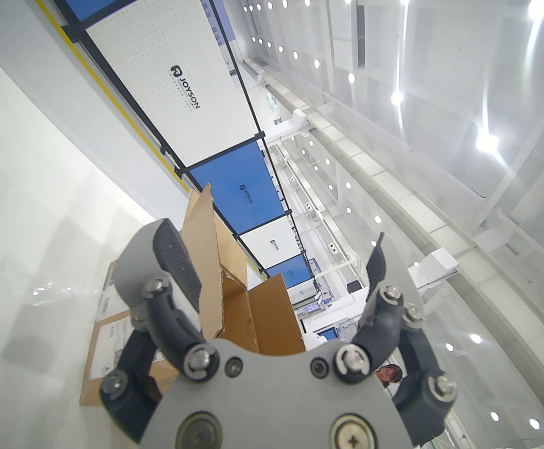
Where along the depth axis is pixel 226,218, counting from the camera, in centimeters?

Approx. 325.6 centimeters

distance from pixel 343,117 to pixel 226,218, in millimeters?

Approx. 9801 millimeters

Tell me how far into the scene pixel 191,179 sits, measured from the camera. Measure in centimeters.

Approx. 261.4 centimeters

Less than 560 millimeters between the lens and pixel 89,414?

Yes

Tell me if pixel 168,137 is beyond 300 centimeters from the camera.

No

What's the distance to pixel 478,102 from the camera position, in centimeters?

Approx. 529.5 centimeters

